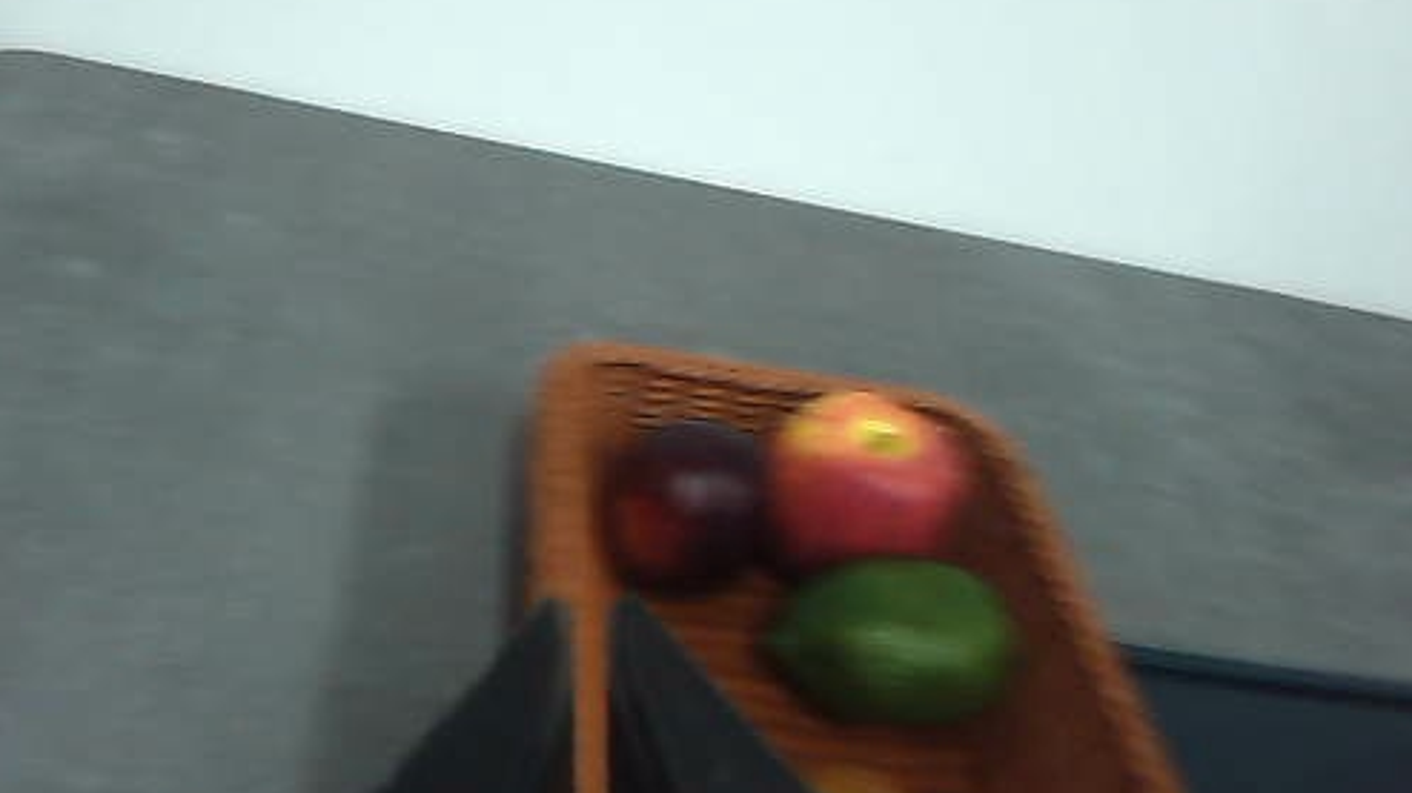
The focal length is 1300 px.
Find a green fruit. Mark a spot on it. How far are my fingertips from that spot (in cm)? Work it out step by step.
Where the fingertips would meet: at (602, 637), depth ≈ 12.3 cm
Green fruit: at (903, 639), depth ≈ 42.4 cm
Forward = object depth - fingertip depth = 42.4 - 12.3 = 30.1 cm
Right of the fingertips ≈ 10.0 cm
Down from the fingertips ≈ 7.3 cm
Straight-line distance = √(forward² + right² + down²) = √(30.1² + 10.0² + 7.3²) = 32.5 cm
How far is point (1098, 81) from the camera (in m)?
0.779
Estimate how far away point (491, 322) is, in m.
0.621
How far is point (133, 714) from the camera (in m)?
0.397
